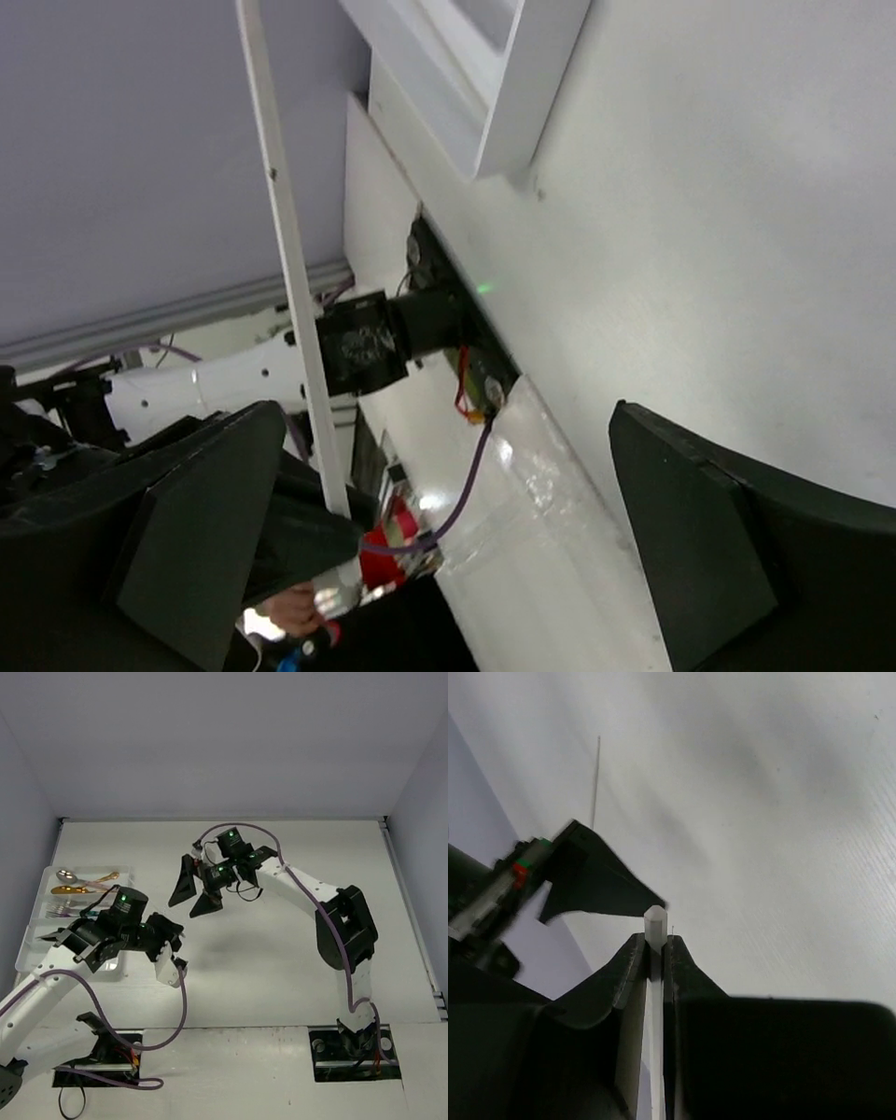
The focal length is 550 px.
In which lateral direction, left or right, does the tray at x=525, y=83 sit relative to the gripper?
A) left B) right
B
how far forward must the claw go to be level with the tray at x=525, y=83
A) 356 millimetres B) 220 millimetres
B
